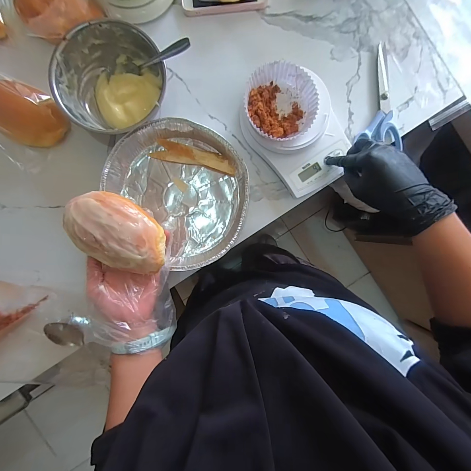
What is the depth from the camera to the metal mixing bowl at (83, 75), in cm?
37.2
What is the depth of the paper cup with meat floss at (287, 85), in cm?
35.1
